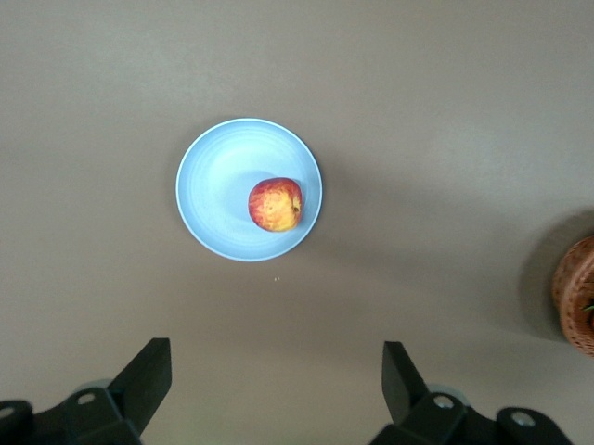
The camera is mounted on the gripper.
Input: Which is nearest the camera out of pixel (x=570, y=100) and pixel (x=74, y=418)?
Output: The nearer one is pixel (x=74, y=418).
Input: Are the camera and pixel (x=315, y=338) separated by more than 1000 mm? True or false?
Output: False.
Input: Could you estimate how far pixel (x=94, y=81) is from the camera?
Output: Estimated at 462 mm.
Input: Give me the range from the camera to pixel (x=383, y=265).
Output: Its depth is about 571 mm.
Input: Estimate how far from the lens pixel (x=126, y=79) is.
Output: 465 mm or so.
Input: Give me the depth of pixel (x=366, y=44).
Output: Approximately 479 mm.
